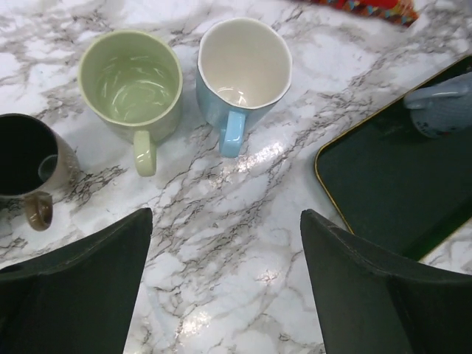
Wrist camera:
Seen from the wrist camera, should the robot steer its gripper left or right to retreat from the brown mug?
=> Right.
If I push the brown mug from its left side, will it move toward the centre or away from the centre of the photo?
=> Toward the centre.
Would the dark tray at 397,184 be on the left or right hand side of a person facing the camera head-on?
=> Left.
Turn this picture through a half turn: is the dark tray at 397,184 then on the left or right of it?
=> Left.
